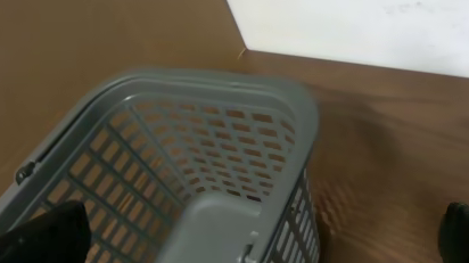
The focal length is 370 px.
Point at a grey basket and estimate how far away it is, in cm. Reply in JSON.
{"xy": [179, 148], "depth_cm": 53.2}
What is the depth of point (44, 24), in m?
0.517
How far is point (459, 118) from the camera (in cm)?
59.5
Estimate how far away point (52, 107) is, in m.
0.546
